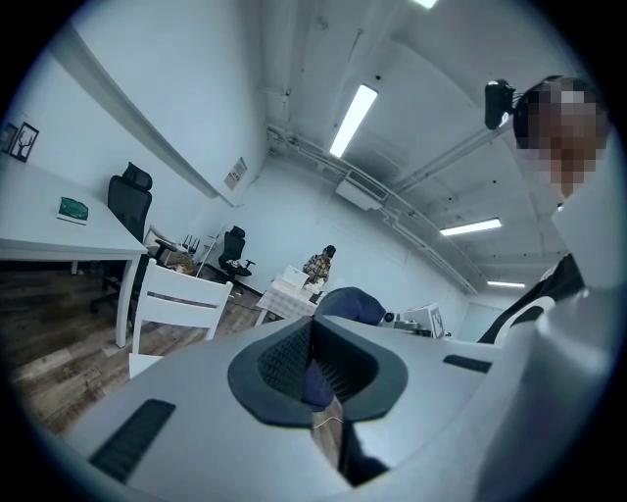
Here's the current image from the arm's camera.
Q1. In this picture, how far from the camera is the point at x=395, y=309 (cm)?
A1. 334.2 cm.

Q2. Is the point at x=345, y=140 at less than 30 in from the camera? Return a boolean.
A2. False

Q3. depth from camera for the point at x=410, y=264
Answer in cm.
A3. 352.7 cm.

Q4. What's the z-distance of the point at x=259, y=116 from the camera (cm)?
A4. 188.0 cm.

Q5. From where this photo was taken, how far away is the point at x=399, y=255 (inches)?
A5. 137.0 in.

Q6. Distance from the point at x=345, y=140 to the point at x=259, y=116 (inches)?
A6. 58.9 in.

